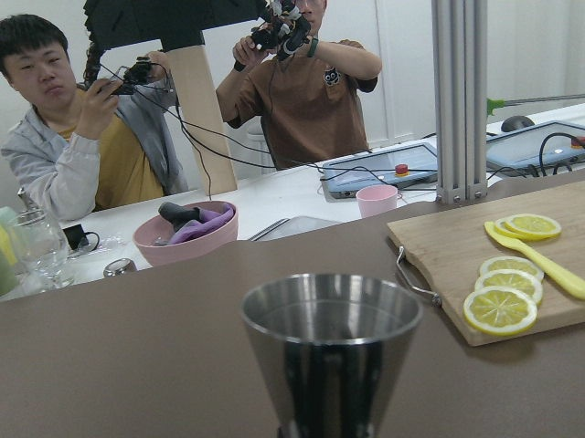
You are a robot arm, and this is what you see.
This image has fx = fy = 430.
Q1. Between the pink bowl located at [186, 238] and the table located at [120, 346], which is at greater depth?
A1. the pink bowl

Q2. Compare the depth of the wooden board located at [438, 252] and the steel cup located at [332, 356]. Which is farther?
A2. the wooden board

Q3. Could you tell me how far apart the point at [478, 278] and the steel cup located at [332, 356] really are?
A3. 330mm

